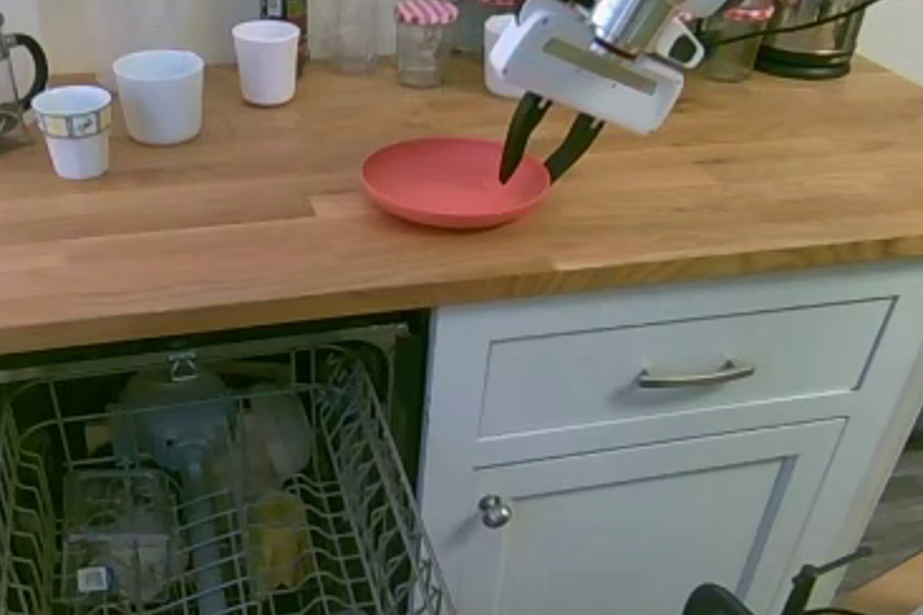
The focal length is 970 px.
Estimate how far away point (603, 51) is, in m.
0.91
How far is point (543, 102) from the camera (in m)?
0.95
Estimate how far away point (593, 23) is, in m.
0.90
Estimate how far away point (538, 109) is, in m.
0.96
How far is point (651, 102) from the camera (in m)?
0.97
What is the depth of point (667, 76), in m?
0.95
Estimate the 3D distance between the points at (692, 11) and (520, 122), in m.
0.20
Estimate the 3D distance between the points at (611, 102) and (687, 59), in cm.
7.7
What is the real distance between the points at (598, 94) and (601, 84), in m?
0.01
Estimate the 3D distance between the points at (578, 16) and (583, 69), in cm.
4.8
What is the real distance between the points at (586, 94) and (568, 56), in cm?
4.6
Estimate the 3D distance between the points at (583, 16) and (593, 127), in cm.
11.6
